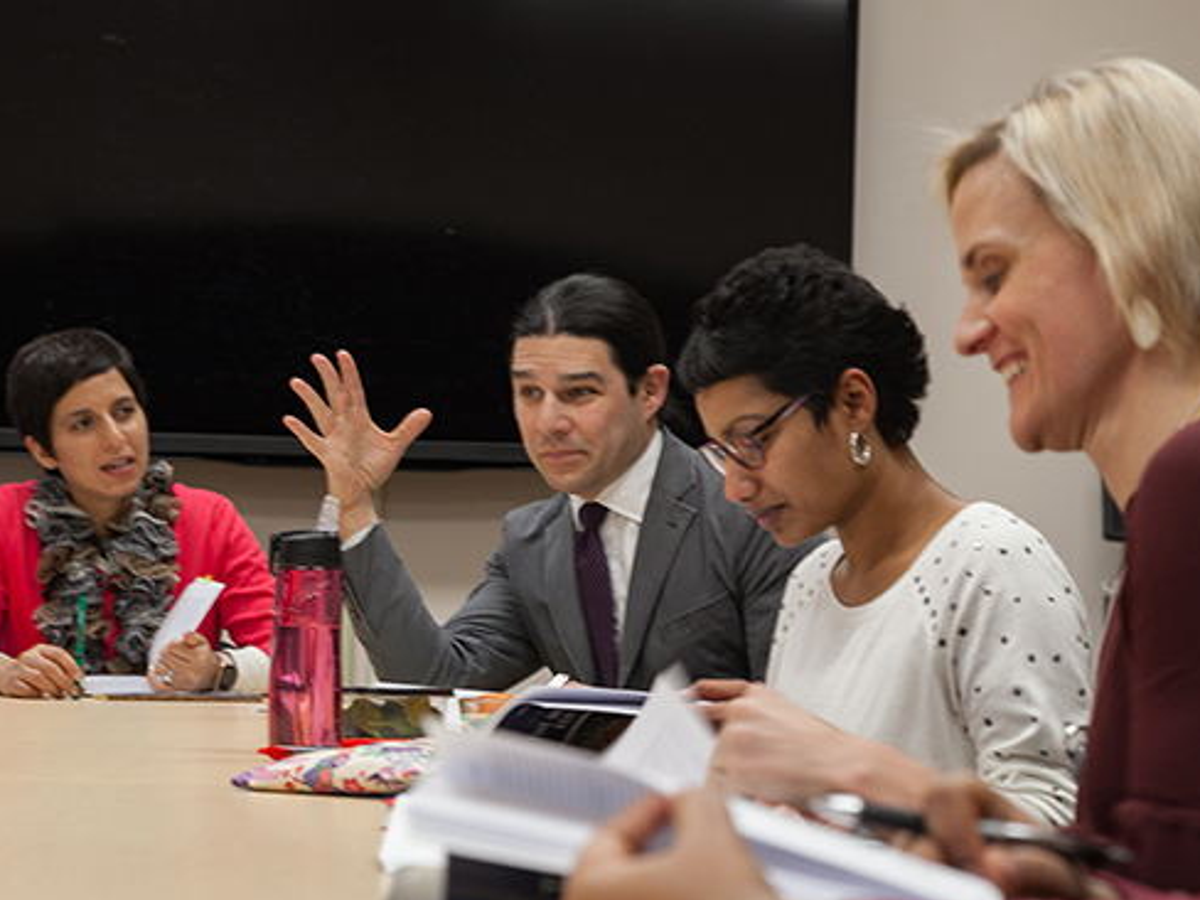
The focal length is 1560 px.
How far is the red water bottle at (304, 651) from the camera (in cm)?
166.3
